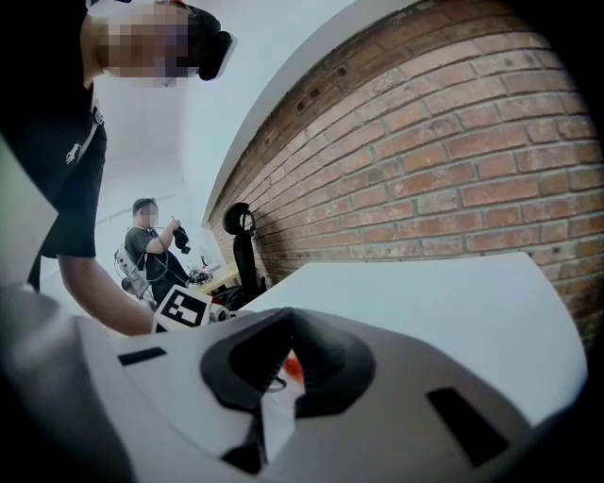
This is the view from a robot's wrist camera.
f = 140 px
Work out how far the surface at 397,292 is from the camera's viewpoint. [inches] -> 11 in
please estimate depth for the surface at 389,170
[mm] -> 325 mm
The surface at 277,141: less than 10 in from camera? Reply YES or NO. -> NO
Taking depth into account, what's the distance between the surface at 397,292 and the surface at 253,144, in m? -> 0.86 m
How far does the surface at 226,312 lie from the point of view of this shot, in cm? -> 19 cm
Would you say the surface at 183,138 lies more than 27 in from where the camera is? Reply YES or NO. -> YES
